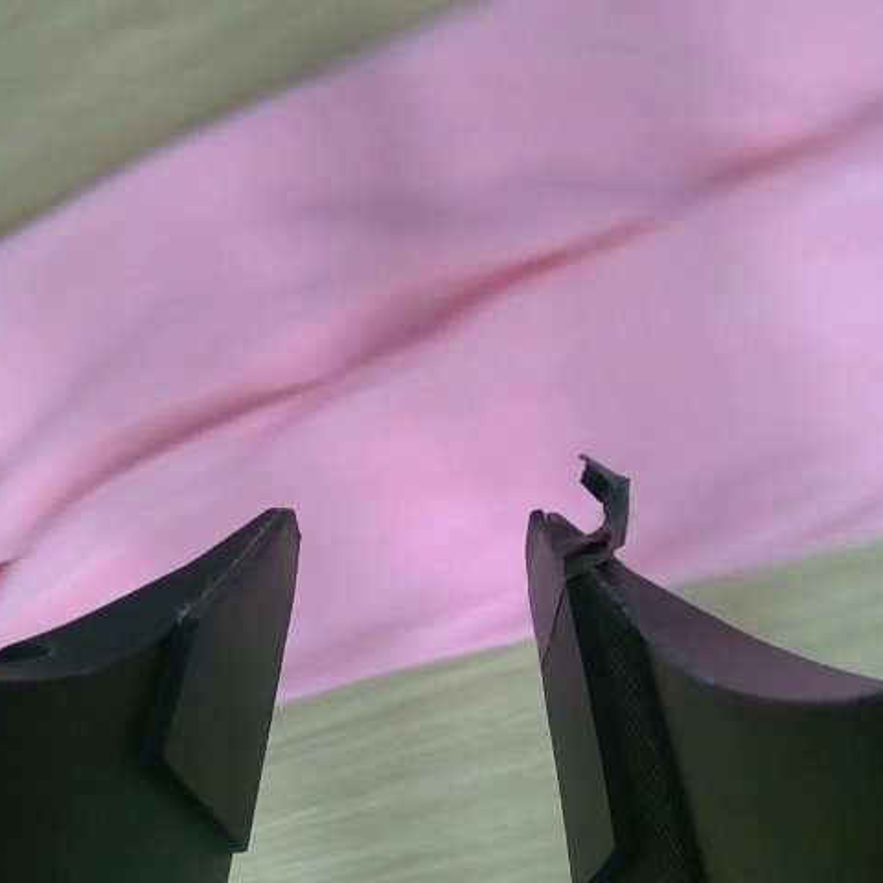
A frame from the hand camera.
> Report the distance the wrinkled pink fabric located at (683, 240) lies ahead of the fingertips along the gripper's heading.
105 millimeters
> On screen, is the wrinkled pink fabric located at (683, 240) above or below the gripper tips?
above
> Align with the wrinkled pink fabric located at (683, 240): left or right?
right
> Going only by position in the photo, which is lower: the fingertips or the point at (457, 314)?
the fingertips
